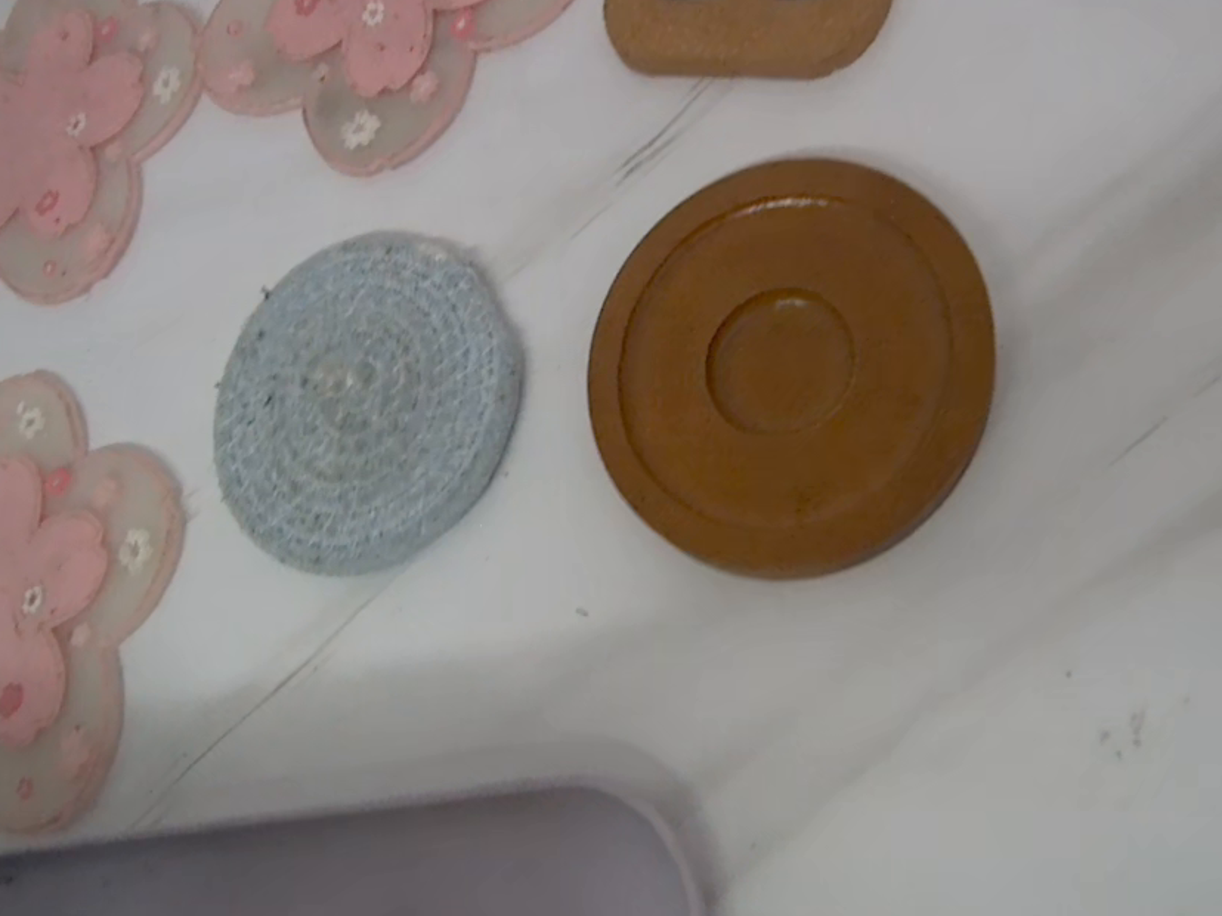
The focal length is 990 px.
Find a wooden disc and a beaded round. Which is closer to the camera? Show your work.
Wooden disc: at (795, 337), depth ≈ 26.8 cm
Beaded round: at (371, 393), depth ≈ 30.9 cm
Compare the depths: 26.8 < 30.9
Answer: wooden disc
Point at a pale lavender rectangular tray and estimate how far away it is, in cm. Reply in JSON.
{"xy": [519, 885], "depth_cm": 25.8}
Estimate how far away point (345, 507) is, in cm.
30.3
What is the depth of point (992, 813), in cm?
23.2
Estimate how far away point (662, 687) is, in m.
0.26
